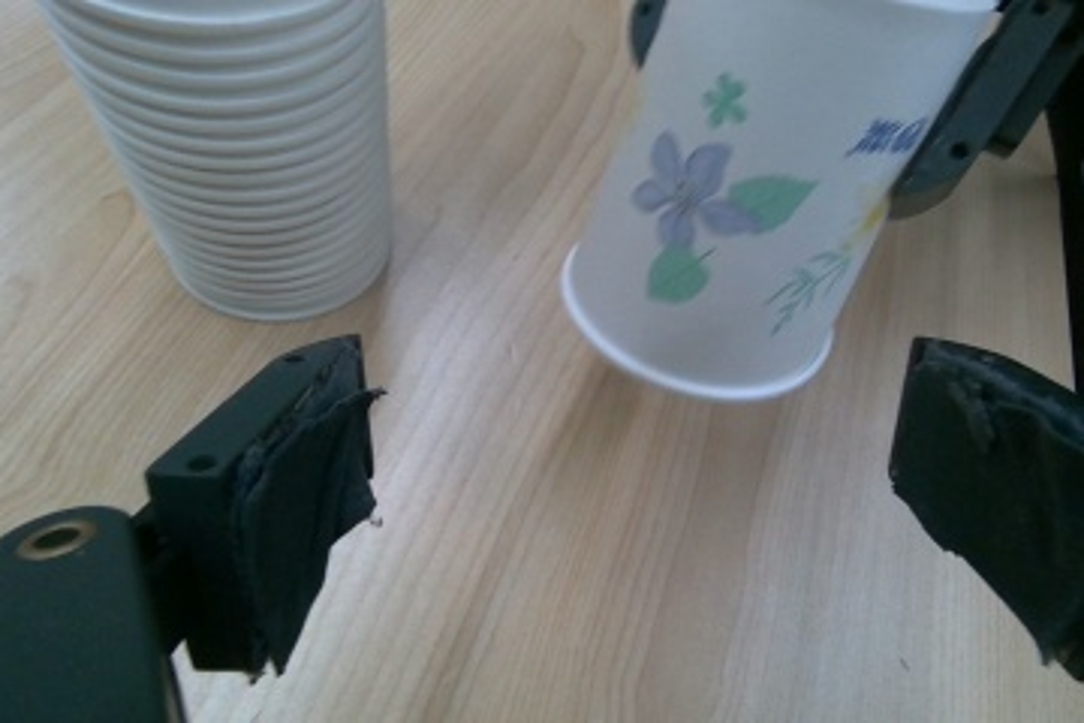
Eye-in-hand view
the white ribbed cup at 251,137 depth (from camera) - 5.8 inches
